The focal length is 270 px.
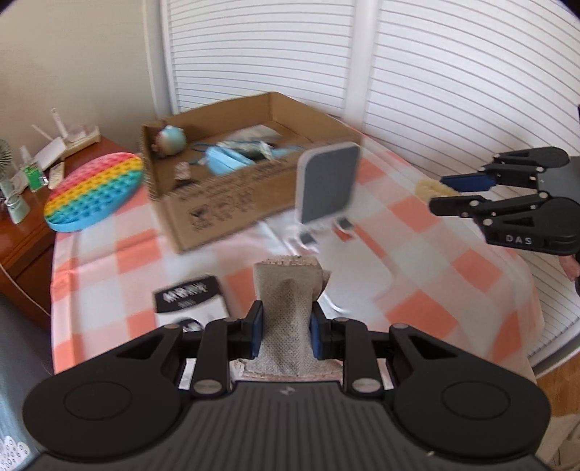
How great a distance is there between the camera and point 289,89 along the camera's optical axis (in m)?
0.60

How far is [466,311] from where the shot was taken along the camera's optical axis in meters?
0.23

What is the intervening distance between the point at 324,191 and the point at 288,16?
20.73 inches

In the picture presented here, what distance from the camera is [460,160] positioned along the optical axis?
42.6cm

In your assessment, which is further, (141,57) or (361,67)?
(141,57)

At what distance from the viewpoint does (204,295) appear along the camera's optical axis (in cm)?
22.4

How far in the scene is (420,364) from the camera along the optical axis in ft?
0.21

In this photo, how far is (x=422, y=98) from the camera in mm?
402

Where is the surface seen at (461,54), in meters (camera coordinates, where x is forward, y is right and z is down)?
(0.300, 0.298, -0.322)

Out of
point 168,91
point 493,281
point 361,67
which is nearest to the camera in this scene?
point 493,281

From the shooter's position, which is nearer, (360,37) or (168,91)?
(360,37)

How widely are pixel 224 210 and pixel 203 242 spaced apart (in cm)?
4.4

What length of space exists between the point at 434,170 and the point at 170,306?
1.709 ft

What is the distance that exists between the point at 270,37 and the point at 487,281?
67.5 centimetres

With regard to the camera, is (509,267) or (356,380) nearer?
(356,380)

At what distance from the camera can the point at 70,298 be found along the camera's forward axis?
22.7 centimetres

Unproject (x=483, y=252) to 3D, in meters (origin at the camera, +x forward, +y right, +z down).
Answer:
(0.283, 0.255, 0.012)

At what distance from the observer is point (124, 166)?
15.07 inches

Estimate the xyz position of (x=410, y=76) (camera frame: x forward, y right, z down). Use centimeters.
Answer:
(38.9, 22.8, -30.7)

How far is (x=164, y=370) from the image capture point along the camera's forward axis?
0.07m

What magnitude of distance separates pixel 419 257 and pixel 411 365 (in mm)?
243

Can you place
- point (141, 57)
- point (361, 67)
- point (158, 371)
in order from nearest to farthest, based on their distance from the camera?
point (158, 371) → point (361, 67) → point (141, 57)

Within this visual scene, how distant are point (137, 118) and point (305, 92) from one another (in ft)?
2.23
